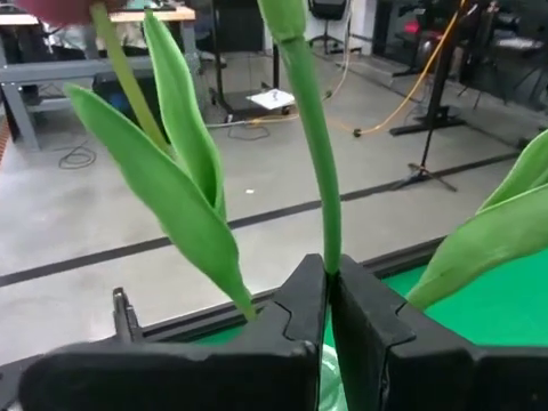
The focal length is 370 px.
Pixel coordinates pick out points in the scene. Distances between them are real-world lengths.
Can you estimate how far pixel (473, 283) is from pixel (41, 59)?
~296.6 cm

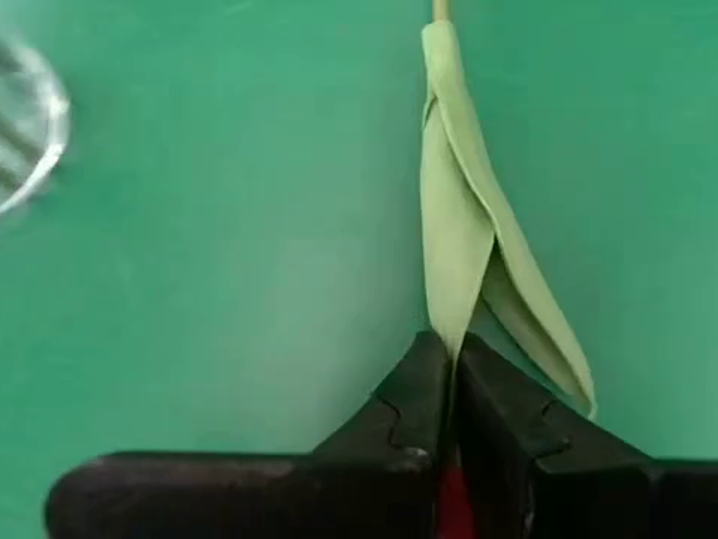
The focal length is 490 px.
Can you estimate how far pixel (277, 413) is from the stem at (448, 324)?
~4.5 cm

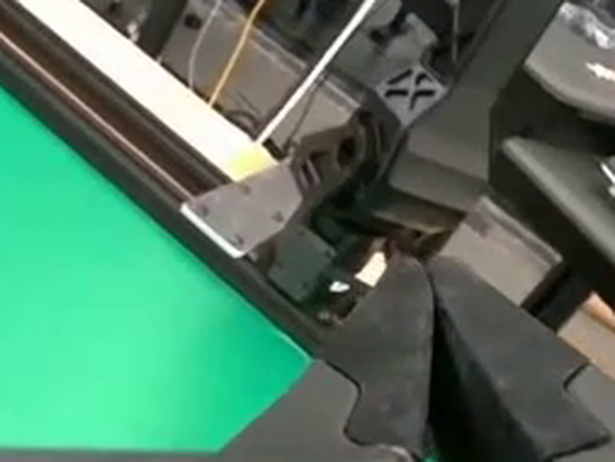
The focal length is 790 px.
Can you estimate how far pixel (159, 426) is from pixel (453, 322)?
~32.6 cm

